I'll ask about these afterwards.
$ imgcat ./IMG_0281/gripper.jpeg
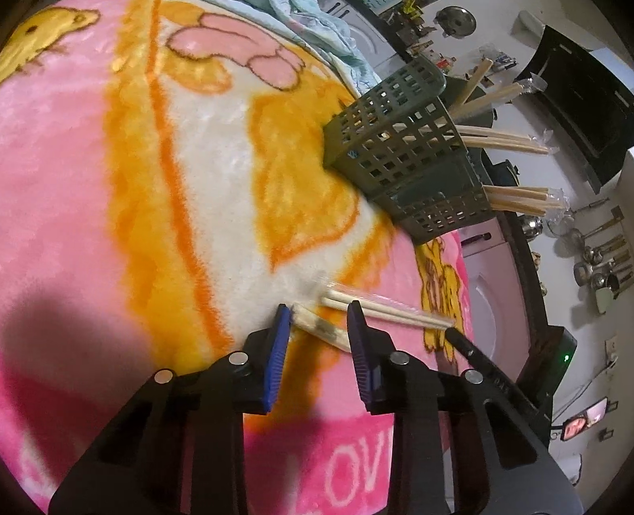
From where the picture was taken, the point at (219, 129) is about 124 millimeters away.
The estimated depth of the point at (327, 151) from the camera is 196 millimeters.
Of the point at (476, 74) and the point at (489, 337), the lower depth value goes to the point at (476, 74).
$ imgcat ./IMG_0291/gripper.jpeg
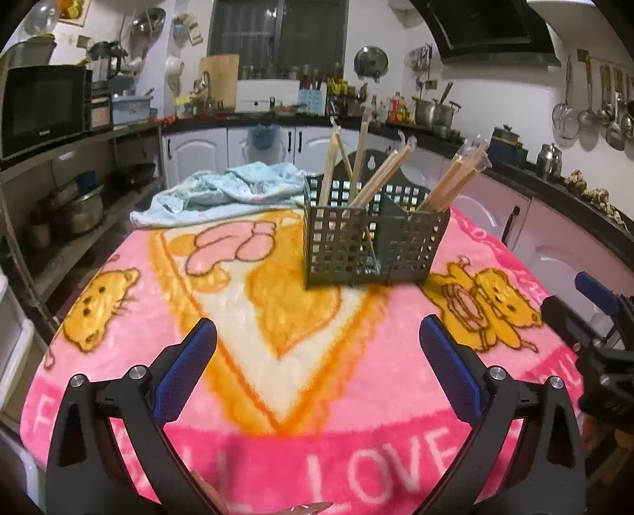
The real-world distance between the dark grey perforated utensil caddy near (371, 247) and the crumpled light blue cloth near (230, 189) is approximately 347 millimeters.
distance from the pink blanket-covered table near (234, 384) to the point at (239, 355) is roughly 33 millimeters
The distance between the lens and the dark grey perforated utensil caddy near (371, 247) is 307 millimeters.
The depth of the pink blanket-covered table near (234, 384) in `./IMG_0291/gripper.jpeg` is 186 millimeters.
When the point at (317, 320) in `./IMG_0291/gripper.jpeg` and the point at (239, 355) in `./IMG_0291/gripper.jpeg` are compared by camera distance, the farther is the point at (317, 320) in `./IMG_0291/gripper.jpeg`.
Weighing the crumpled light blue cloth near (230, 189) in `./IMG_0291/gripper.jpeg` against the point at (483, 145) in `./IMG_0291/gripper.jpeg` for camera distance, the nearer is the point at (483, 145) in `./IMG_0291/gripper.jpeg`.
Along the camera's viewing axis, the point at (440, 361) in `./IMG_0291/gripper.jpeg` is 86 millimeters out.
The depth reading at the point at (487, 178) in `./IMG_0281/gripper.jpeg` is 241 millimeters.
